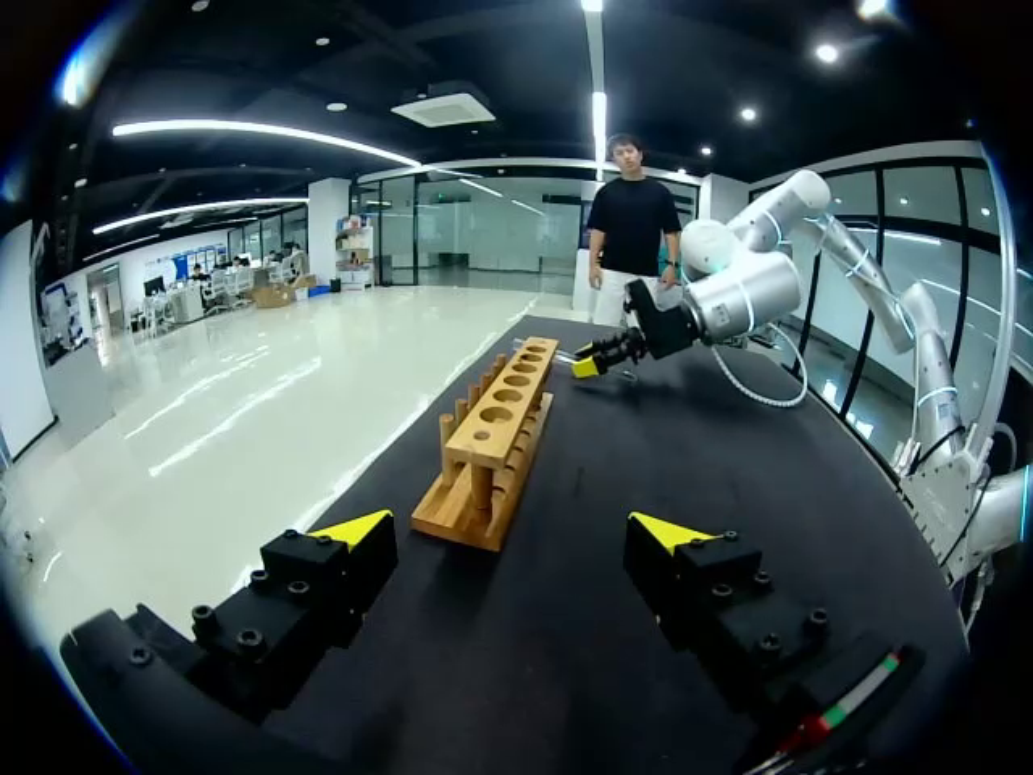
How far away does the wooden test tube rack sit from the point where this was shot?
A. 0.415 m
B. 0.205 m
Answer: B
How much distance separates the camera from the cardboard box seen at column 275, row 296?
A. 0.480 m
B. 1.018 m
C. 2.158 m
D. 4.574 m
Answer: D
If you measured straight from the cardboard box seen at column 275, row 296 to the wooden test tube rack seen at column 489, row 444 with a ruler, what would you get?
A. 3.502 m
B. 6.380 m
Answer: B
